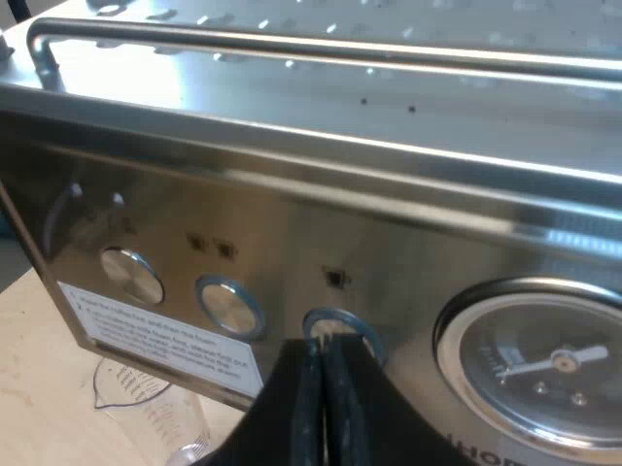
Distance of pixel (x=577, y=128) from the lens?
10 cm

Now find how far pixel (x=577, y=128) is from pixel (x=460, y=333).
4 cm

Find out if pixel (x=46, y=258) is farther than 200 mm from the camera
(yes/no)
no

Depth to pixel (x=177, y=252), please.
14 cm

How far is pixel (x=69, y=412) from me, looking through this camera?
46 cm

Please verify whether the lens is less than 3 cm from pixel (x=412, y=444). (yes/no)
no

